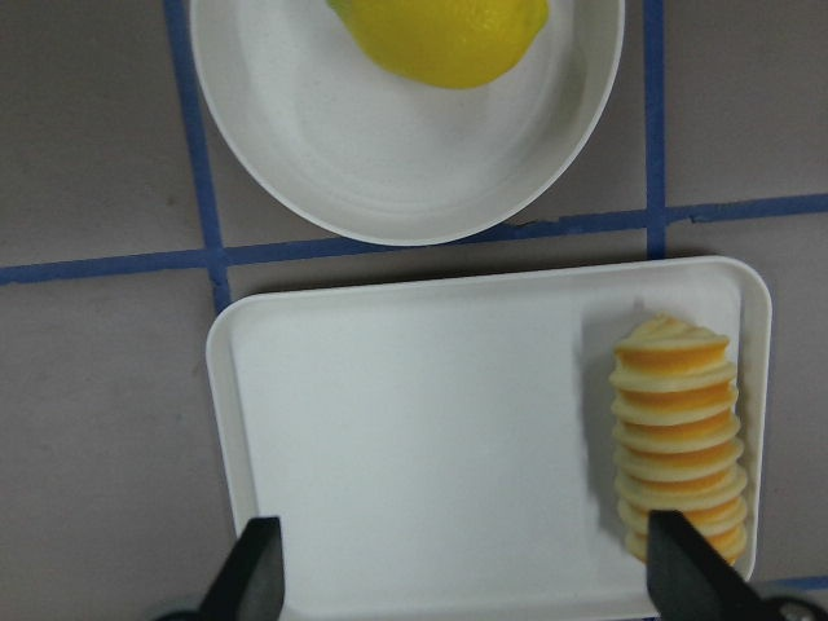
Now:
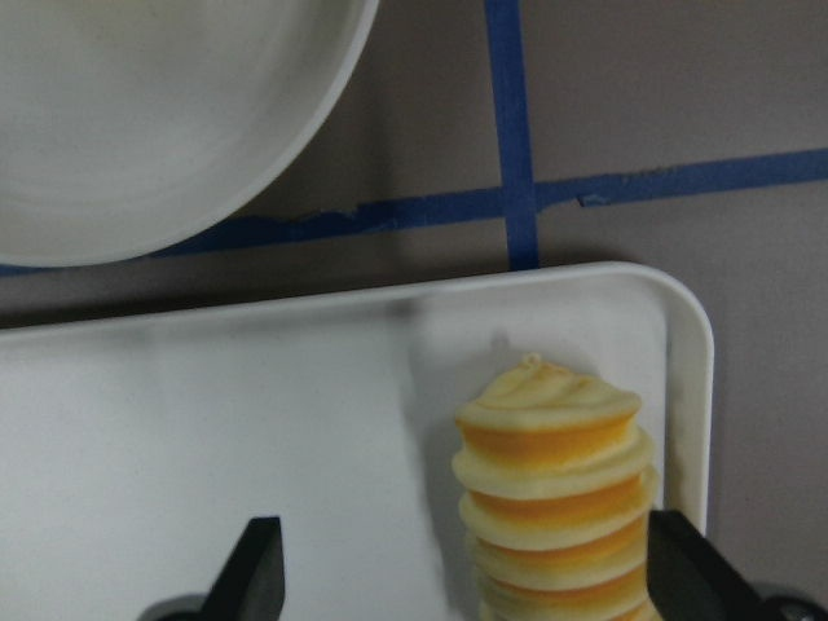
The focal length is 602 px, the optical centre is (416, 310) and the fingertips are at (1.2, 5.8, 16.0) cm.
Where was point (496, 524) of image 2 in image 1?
[641, 411]
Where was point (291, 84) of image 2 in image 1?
[539, 147]
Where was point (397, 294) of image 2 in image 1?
[584, 271]
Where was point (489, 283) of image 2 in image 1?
[636, 267]
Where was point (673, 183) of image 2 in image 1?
[748, 210]
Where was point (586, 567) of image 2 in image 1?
[698, 439]
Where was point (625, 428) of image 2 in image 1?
[722, 353]
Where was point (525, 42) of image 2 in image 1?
[666, 126]
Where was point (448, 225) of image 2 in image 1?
[612, 231]
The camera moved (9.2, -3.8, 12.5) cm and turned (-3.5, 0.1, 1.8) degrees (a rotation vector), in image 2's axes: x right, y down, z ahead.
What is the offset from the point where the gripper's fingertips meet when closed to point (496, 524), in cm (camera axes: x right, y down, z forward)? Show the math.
Match in image 1: (641, 411)
Lens distortion: small
With the camera's turn undone = (641, 411) rotated by (3.5, -0.1, -1.8) degrees = (640, 366)
Shift in y = 366 − 524 = -158 px
Pixels from centre = 366 − 310 = 56 px
Depth = (focal length × move down − pixels from centre × move ahead) ÷ shift = (602 × (-3.8) − 56 × 12.5) ÷ (-158) = (-2287.6 − 700) ÷ (-158) = -2987.6 ÷ (-158) = 18.9 cm
Right of the camera = (x − centre x) × depth ÷ focal length = (496 − 416) × 18.9 ÷ 602 = 2.5 cm
Down from the camera = (y − centre y) × depth ÷ focal length = (524 − 310) × 18.9 ÷ 602 = 6.7 cm
Offset = (right, down, depth) − fingertips = (2.5, 6.7, 18.9) − (1.2, 5.8, 16.0) = (1.3, 0.9, 2.9) cm
If I closed now, would that point be between the fingertips? no
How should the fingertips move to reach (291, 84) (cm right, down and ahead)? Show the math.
Match in image 1: (539, 147)
Lens distortion: small
With the camera's turn undone = (539, 147) rotated by (3.5, -0.1, -1.8) degrees = (534, 103)
Shift in x = 534 − 291 = 243 px
Pixels from centre = 534 − 416 = 118 px
Depth = (focal length × move right − pixels from centre × move ahead) ÷ shift = (602 × 9.2 − 118 × 12.5) ÷ 243 = (5538.4 − 1475) ÷ 243 = 4063.4 ÷ 243 = 16.7 cm
Right of the camera = (x − centre x) × depth ÷ focal length = (291 − 416) × 16.7 ÷ 602 = -3.5 cm
Down from the camera = (y − centre y) × depth ÷ focal length = (84 − 310) × 16.7 ÷ 602 = -6.3 cm
Offset = (right, down, depth) − fingertips = (-3.5, -6.3, 16.7) − (1.2, 5.8, 16.0) = (-4.7, -12.1, 0.7) cm
If I closed now, would that point be between the fingertips? no
